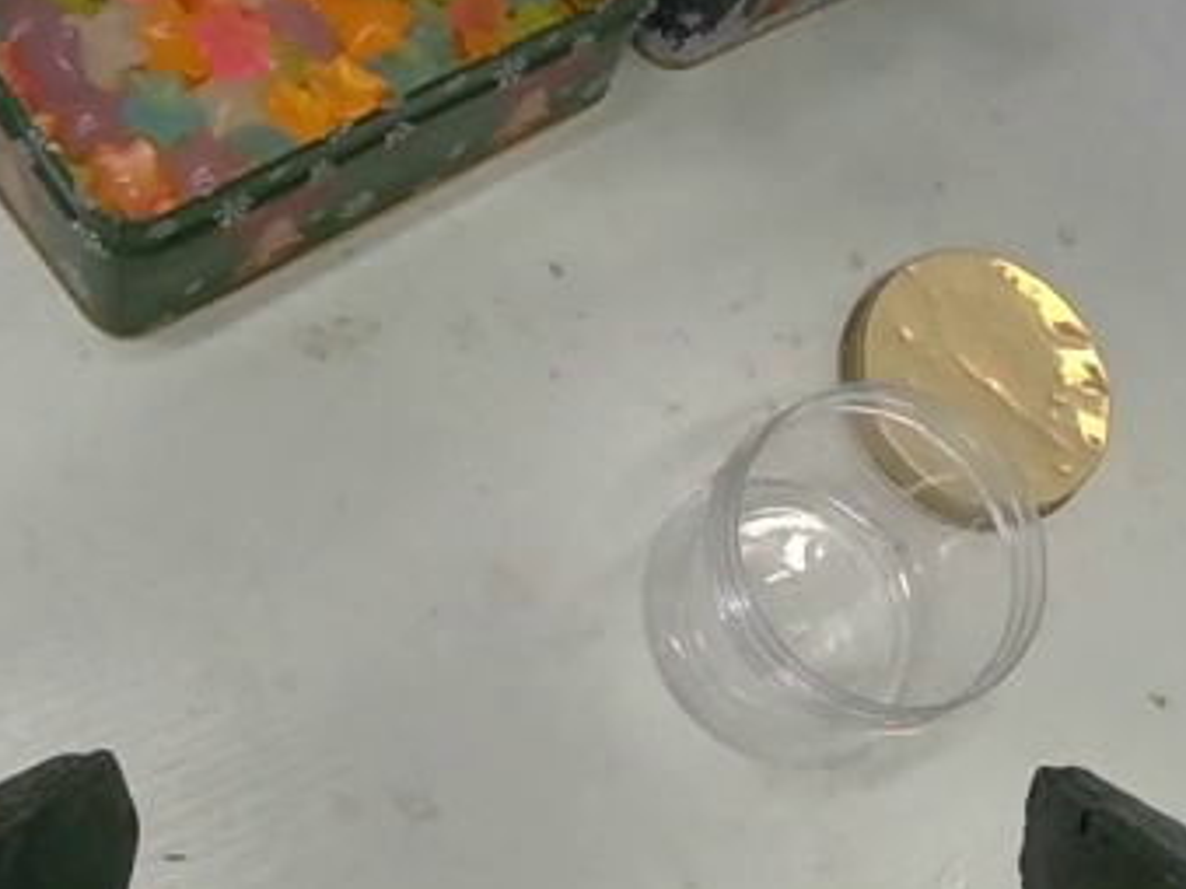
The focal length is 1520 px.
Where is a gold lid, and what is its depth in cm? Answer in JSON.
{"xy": [967, 330], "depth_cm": 44.1}
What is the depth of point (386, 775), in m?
0.363
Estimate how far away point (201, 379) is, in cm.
37.5
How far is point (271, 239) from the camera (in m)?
0.370
